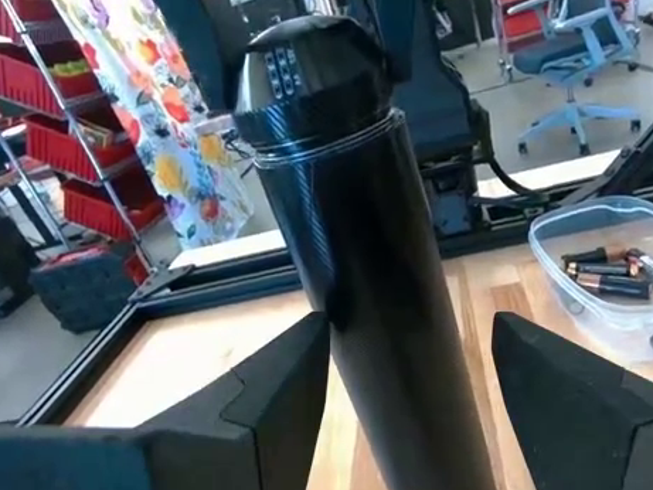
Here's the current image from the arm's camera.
Estimate depth: the point at <150, 326>. In centimeters, please. 51.6 cm.
Estimate the camera's range to the point at <208, 146>. In centimeters, please. 270.3 cm.
what's the real distance the point at <611, 374> to the point at <13, 155>
In centimeters, please. 297.6 cm.
How far is the point at <46, 159> from where the picture was taken, in centimeters? 239.6 cm.
Of the two, the point at <326, 114> and the point at <13, 155>, which is closest to the camera? The point at <326, 114>.
Between the point at <470, 125> and the point at <611, 374>, what's closest to the camera? The point at <611, 374>.
